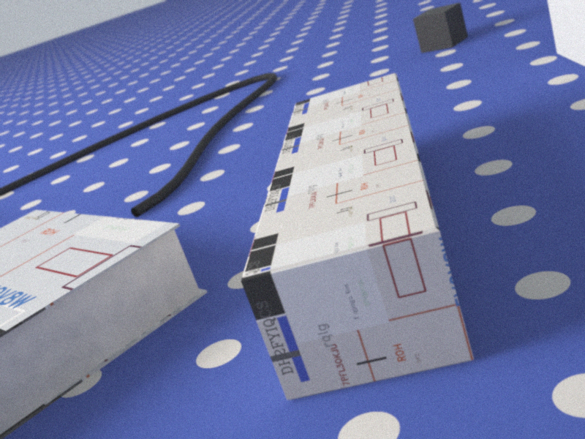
Operator: Is the cube at 440,28 more than 2 centimetres wide, edge to edge? Answer yes or no.
Robot: Yes.
Operator: Please compare the cube at 440,28 and the box at 352,250 and say which is nearer to the camera.
Robot: The box.
